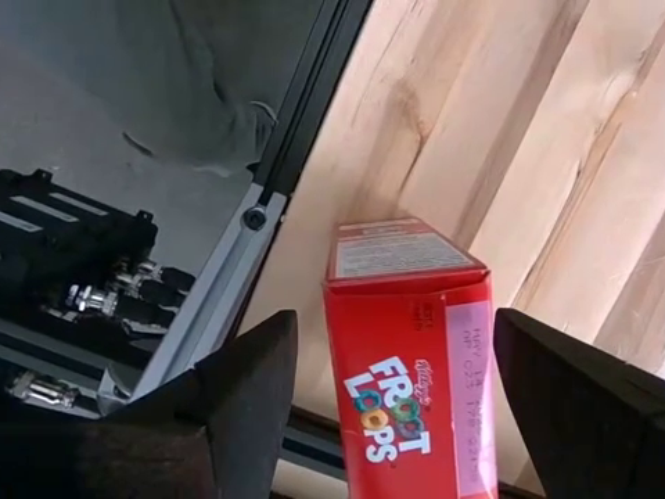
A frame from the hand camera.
Looking at point 25,376 and point 169,395, the one further back is point 25,376.
Measured from the camera, point 420,384 sits behind point 554,415 by 1.5 inches.
The z-distance from the camera to point 448,165 is 8.8 inches.
Out of point 360,474 and point 514,409, closest to the camera is point 514,409.
